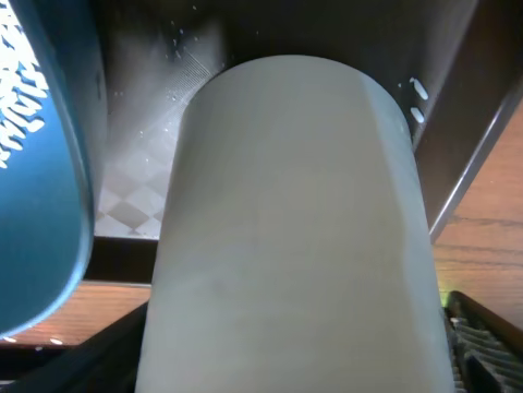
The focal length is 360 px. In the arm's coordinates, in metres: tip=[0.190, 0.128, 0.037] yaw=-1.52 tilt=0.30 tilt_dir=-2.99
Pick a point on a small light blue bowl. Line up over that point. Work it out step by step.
Small light blue bowl: at (25, 203)
Spot straight below the gripper: (298, 199)
Offset right in the image ≈ -0.082 m
Offset up in the image ≈ 0.017 m
Image right, in the arm's axes = (cos(yaw), sin(yaw)) = (cos(-1.52), sin(-1.52)) = (0.051, -0.999)
Image up, in the arm's axes = (-sin(yaw), cos(yaw)) = (0.999, 0.051)
Move = offset right * image right + offset up * image up = -0.082 * (0.051, -0.999) + 0.017 * (0.999, 0.051) = (0.013, 0.083) m
Target = tip + move = (0.190, 0.128) + (0.013, 0.083) = (0.203, 0.211) m
Distance to move = sqrt(0.013^2 + 0.083^2) = 0.084 m
Lined up before moving (within 0.02 m)? 0.084 >= 0.02, so no
